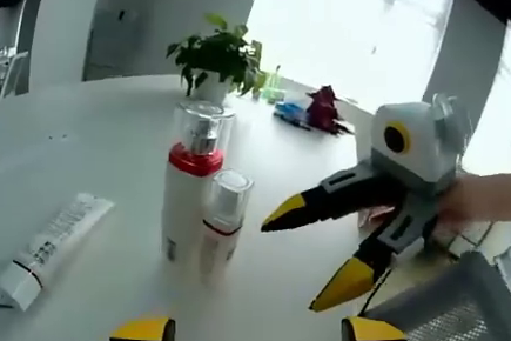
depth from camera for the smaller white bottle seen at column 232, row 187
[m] 0.185m
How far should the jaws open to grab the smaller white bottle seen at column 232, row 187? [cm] 3.2cm
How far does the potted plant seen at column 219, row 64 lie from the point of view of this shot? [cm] 78.0cm
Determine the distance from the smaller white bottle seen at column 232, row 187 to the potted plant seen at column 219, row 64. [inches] 31.0in
